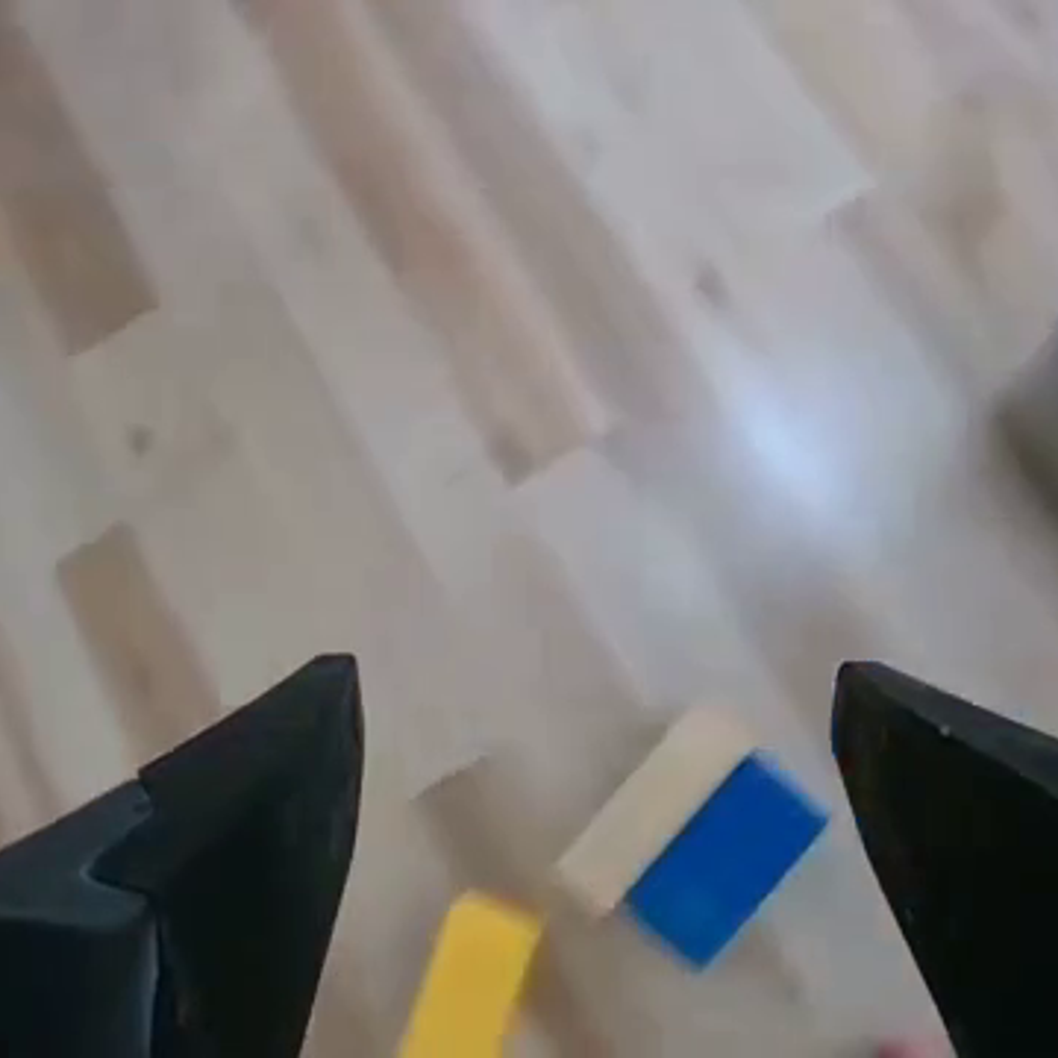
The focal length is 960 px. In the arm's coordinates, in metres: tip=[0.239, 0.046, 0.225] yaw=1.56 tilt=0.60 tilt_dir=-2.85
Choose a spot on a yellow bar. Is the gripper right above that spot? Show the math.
Yellow bar: at (477, 971)
Spot straight below the gripper: (682, 724)
Error right in the image ≈ -0.067 m
Error up in the image ≈ -0.078 m
Image right, in the arm's axes = (cos(yaw), sin(yaw)) = (cos(1.56), sin(1.56)) = (0.011, 1.000)
Image up, in the arm's axes = (-sin(yaw), cos(yaw)) = (-1.000, 0.011)
Move = error right × image right + error up × image up = -0.067 × (0.011, 1.000) + (-0.078) × (-1.000, 0.011) = (0.077, -0.068) m
Target = tip + move = (0.239, 0.046) + (0.077, -0.068) = (0.316, -0.022) m
Length of the move = √(0.077² + (-0.068)²) = 0.103 m
Lined up (within 0.02 m)? 0.103 ≥ 0.02, so no
